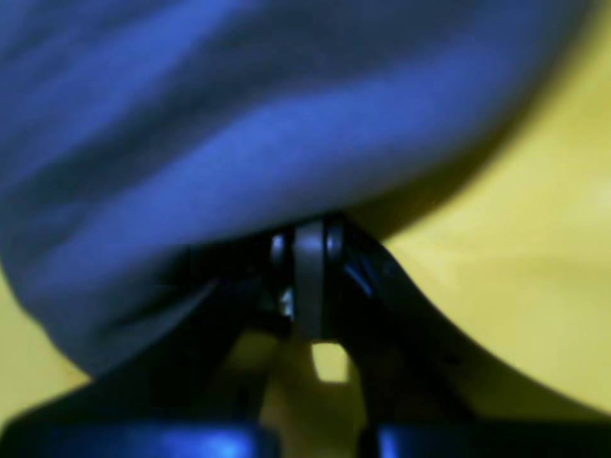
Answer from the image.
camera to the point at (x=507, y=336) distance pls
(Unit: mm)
94 millimetres.
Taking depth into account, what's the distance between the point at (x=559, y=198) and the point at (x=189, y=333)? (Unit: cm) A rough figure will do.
10 centimetres.
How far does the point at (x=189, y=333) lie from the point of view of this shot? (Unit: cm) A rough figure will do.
6 centimetres.
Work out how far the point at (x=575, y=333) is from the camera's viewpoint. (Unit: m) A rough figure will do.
0.09 metres.
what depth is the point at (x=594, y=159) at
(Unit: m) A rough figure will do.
0.10 metres.
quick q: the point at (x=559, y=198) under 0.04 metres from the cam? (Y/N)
N.
